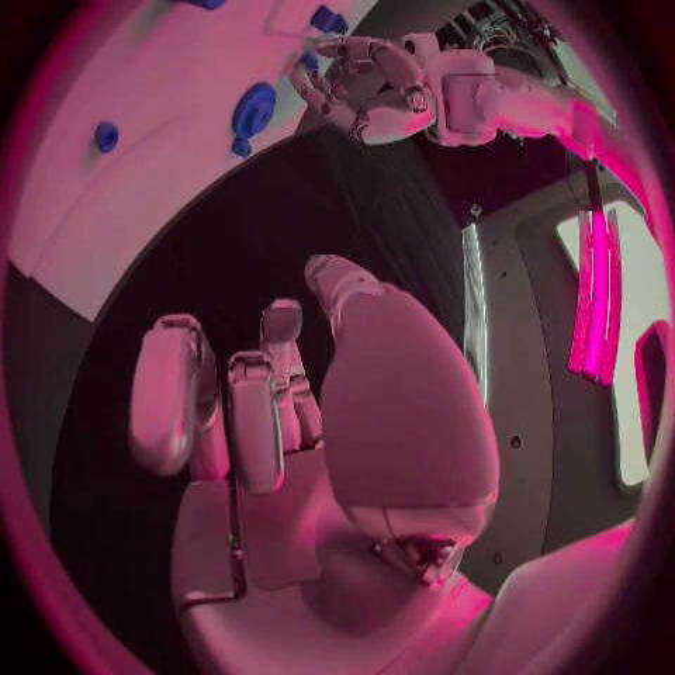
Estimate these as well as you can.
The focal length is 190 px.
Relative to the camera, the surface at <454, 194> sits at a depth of 2.05 meters.
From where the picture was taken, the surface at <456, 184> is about 1.96 meters away.
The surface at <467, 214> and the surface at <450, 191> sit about 0.43 meters from each other.
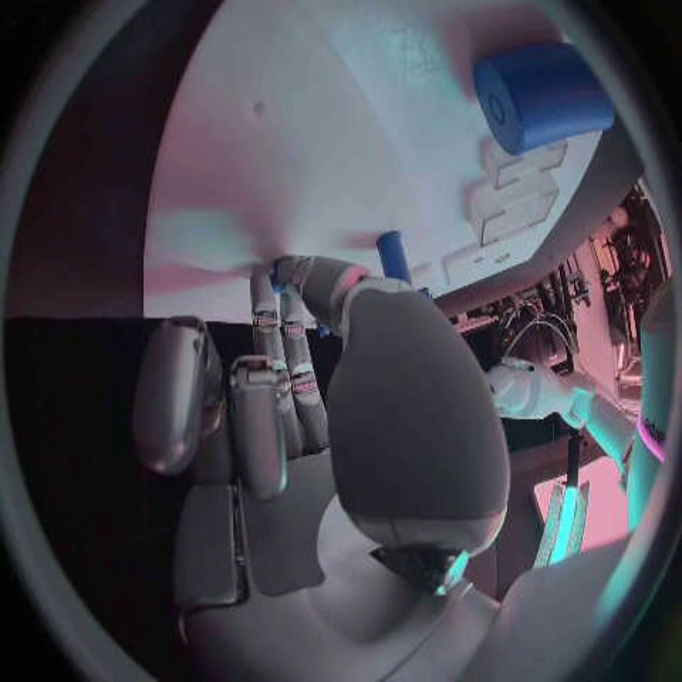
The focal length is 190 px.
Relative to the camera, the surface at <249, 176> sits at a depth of 0.07 meters.
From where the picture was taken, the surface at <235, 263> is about 0.11 meters away.
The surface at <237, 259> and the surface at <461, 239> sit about 0.19 meters from each other.
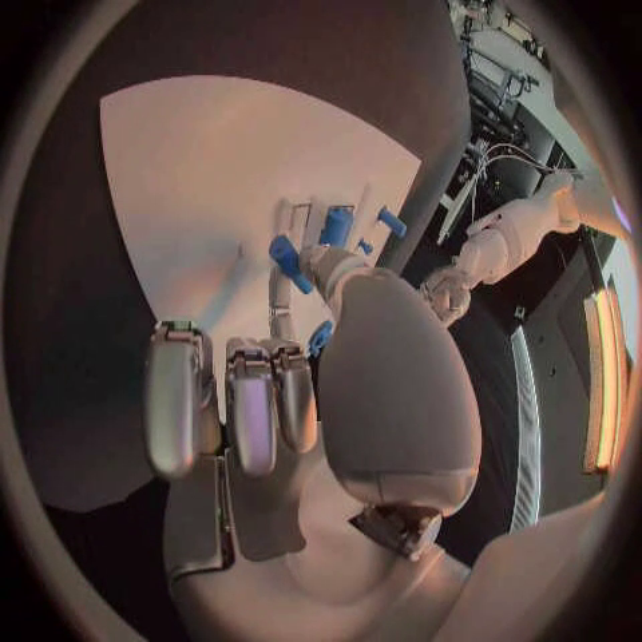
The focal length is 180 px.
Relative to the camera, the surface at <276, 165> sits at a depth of 0.11 meters.
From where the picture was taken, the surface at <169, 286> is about 0.10 meters away.
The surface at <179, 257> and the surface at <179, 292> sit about 0.02 meters from each other.
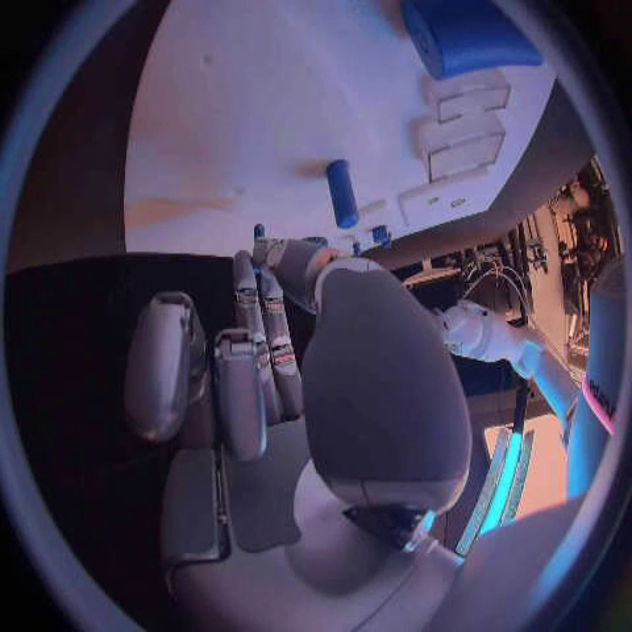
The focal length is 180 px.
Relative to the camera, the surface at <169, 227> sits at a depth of 0.13 meters.
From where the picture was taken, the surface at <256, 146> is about 0.09 meters away.
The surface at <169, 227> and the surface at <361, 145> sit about 0.17 meters from each other.
